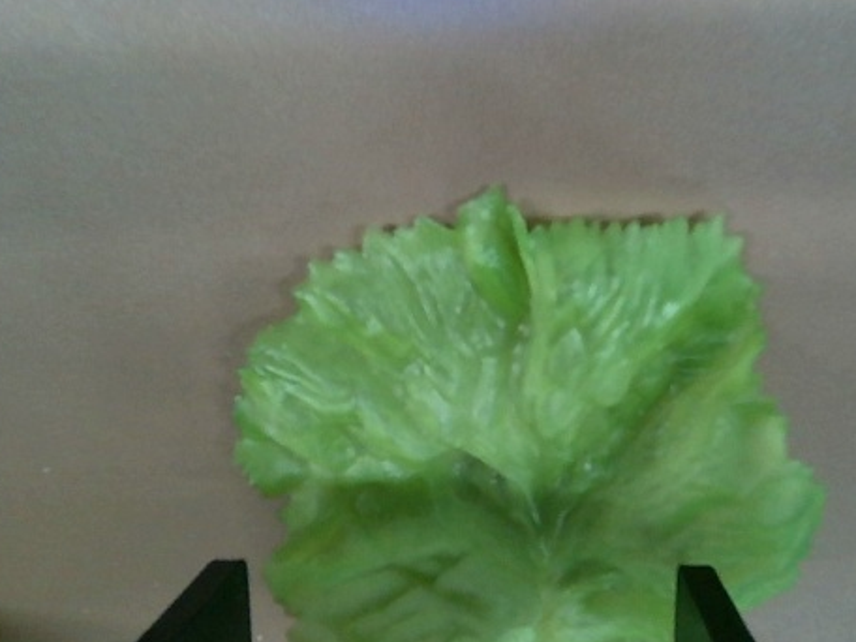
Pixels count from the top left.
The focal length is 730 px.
[INFO] finger-to-lettuce seen at (505,417) gap: 4.4 cm
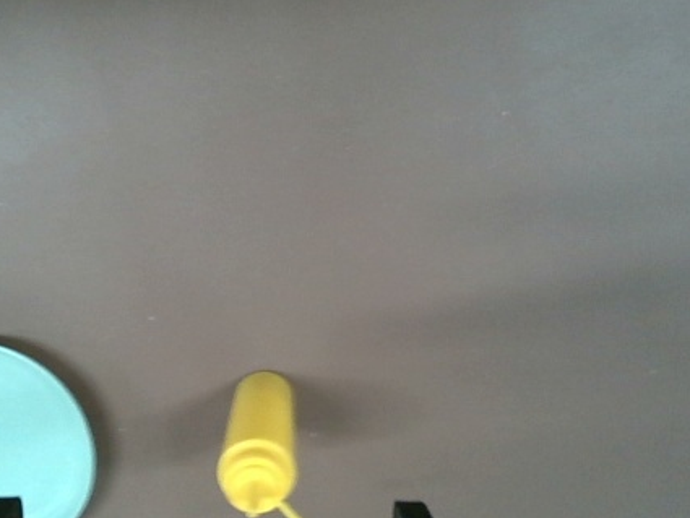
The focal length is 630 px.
[INFO] finger-to-yellow squeeze bottle seen at (257,471) gap: 22.1 cm
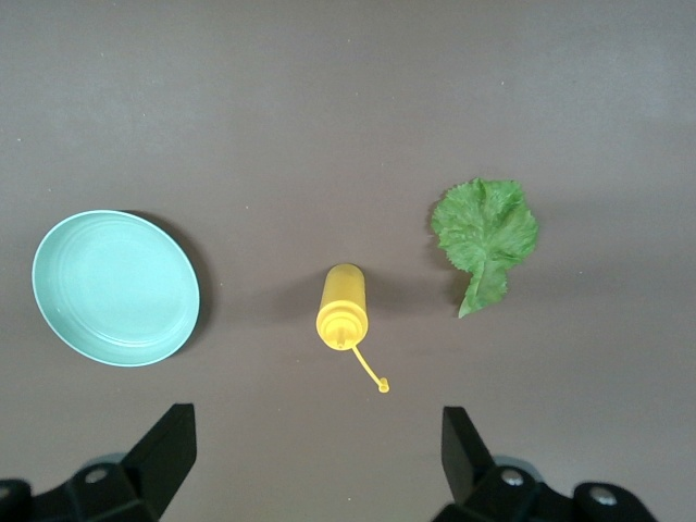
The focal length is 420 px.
[INFO] finger-to-leaf seen at (484,223) gap: 37.6 cm
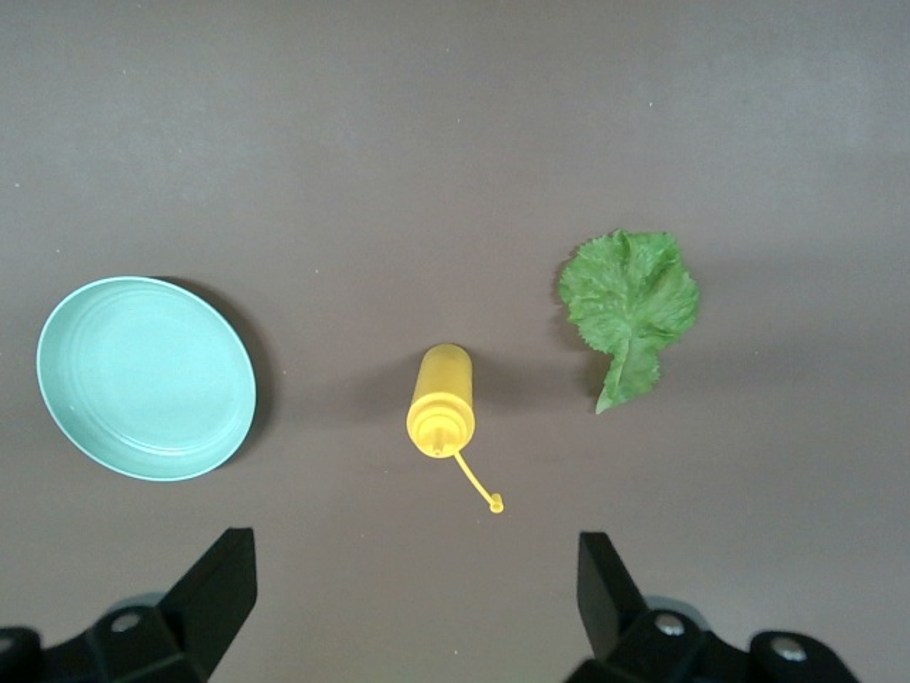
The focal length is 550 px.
[INFO] finger-to-leaf seen at (627,288) gap: 37.2 cm
